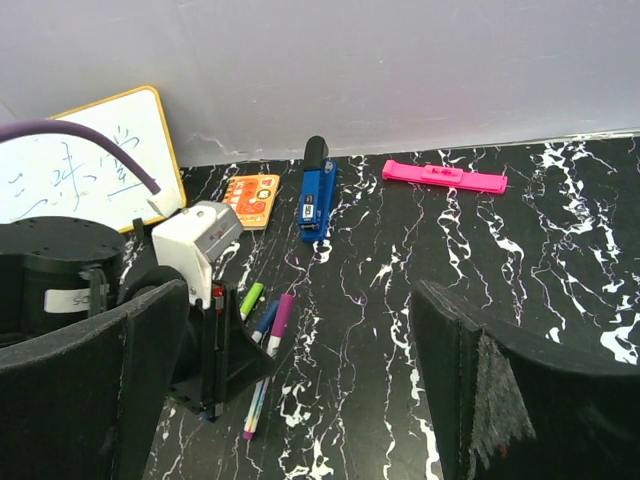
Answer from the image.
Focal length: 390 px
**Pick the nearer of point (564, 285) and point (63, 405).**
point (63, 405)

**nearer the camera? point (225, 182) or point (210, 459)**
point (210, 459)

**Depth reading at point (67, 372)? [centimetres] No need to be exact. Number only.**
7

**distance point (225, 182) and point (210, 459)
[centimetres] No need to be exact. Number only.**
40

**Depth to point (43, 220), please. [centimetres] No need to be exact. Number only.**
21

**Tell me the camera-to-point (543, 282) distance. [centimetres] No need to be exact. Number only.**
40

